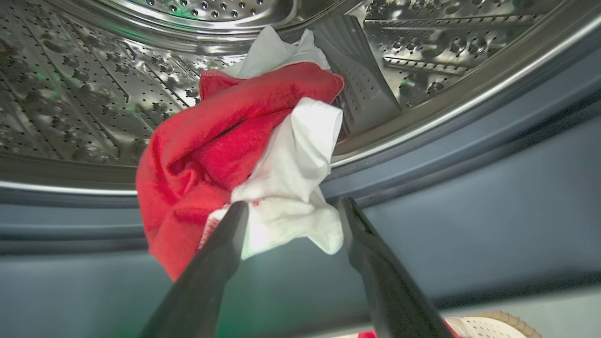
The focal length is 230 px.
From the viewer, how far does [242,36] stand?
0.301 meters

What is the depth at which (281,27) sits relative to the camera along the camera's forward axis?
295 mm

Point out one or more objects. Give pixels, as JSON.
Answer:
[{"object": "steel drum", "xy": [70, 93]}, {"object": "grey gasket", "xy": [469, 188]}]

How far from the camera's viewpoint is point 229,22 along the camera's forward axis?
0.293 meters
